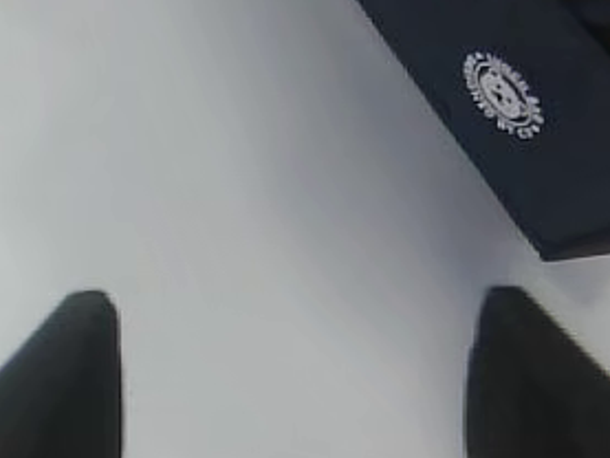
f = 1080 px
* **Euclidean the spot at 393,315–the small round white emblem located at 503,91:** 0.102 meters
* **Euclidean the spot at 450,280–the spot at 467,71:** 0.091 meters
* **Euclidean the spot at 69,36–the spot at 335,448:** 0.173 meters
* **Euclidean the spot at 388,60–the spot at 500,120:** 0.068 meters
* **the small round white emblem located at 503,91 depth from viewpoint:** 0.339 meters
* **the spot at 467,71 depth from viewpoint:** 0.349 meters
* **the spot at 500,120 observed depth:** 0.353 meters
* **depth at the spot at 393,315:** 0.402 meters
